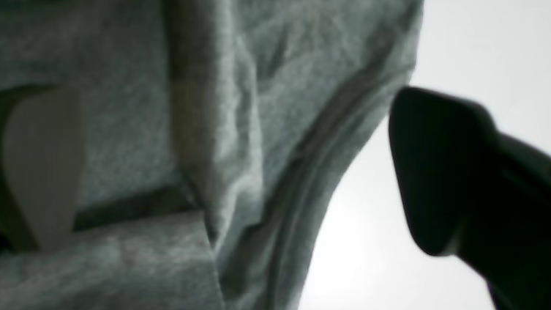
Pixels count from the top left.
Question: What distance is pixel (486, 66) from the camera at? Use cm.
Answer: 26.4 cm, roughly.

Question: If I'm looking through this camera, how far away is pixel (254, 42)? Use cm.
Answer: Maybe 20.3 cm.

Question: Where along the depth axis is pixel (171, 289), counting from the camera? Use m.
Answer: Looks like 0.197 m.

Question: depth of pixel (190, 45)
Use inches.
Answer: Around 7.3 in.

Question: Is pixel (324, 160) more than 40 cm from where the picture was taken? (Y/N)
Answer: N

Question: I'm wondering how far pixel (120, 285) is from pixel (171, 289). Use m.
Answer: Around 0.025 m.

